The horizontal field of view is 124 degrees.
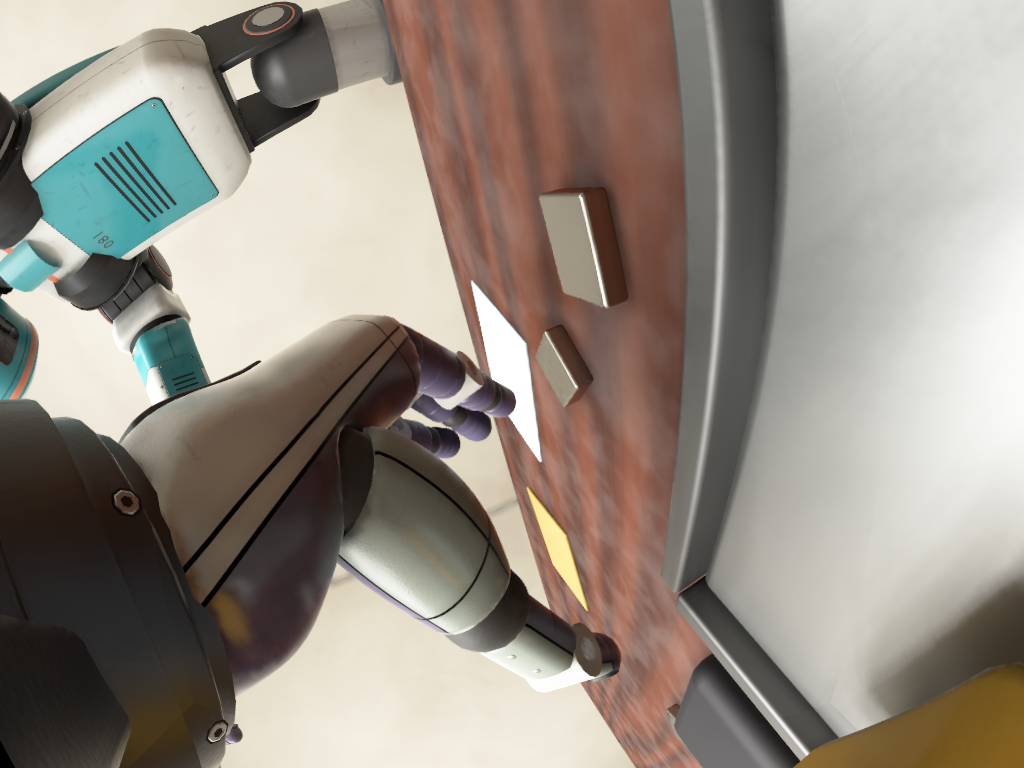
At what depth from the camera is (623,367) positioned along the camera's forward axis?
0.564ft

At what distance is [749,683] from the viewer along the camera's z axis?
0.362ft

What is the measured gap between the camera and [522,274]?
229 mm

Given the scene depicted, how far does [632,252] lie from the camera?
0.14 metres

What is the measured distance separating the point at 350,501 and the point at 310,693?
224.0cm

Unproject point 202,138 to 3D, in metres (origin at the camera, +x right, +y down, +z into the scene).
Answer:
(-0.291, -0.231, 0.334)

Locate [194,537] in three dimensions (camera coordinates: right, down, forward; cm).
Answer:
(-3.9, 1.9, 4.7)

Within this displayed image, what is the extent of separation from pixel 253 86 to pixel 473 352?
3.943 feet

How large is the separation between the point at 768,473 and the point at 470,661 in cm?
198.5

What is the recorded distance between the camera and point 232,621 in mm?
47

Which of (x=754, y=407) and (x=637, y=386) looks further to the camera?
(x=637, y=386)

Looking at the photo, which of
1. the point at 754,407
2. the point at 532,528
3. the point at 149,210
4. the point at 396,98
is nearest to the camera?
the point at 754,407

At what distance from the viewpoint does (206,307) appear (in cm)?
124.3

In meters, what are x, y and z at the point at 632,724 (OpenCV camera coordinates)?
(0.161, 0.454, 0.501)

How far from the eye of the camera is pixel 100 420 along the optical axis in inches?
47.68

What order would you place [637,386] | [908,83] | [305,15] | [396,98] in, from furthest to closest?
[396,98], [305,15], [637,386], [908,83]

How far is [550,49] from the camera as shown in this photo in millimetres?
120

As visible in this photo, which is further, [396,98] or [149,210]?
[396,98]

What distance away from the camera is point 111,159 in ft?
0.90

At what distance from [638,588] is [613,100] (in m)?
0.26

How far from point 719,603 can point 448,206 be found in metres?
0.28

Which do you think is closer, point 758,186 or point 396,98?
point 758,186

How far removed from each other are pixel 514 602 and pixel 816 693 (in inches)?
3.69
